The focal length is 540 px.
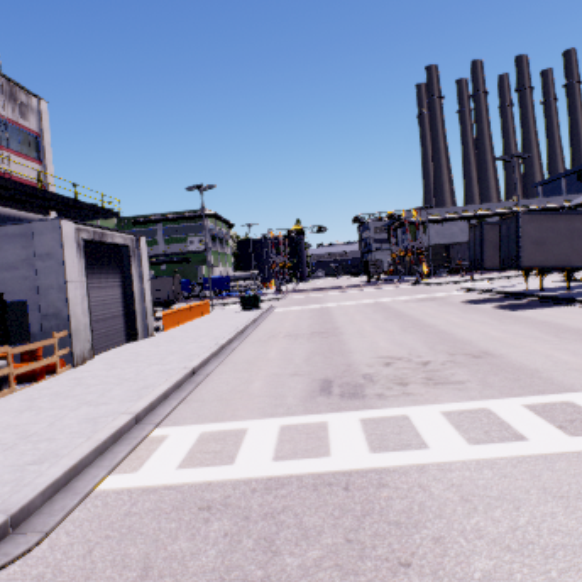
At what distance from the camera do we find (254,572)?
4982 millimetres

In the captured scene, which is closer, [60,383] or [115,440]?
[115,440]

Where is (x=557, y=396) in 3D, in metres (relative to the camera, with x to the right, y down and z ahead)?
(4.76, 1.88, 9.78)

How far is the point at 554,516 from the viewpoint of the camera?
547cm

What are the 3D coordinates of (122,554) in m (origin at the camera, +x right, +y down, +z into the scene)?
(-1.70, 2.65, 5.56)

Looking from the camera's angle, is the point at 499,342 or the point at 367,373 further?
the point at 499,342

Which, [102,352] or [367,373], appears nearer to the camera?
[367,373]

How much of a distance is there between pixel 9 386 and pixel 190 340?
9.18 metres

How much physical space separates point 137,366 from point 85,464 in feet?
29.0

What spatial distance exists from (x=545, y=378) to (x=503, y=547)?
711 cm

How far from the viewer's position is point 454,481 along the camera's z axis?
21.5 ft

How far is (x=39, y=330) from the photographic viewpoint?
17.9 m

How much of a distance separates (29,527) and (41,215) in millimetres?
30318

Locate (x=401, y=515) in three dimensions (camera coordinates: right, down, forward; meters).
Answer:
(1.17, 2.36, 5.82)

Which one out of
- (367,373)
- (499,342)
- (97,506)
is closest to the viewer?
(97,506)

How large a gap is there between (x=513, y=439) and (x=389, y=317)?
19565 millimetres

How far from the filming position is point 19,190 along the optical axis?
24.7m

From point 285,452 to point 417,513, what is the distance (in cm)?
275

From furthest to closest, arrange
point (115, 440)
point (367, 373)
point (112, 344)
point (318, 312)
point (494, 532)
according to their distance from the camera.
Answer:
point (318, 312), point (112, 344), point (367, 373), point (115, 440), point (494, 532)

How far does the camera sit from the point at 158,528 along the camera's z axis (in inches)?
238

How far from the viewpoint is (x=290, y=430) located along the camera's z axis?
930 centimetres

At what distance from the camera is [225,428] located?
385 inches

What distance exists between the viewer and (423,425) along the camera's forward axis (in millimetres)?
8855
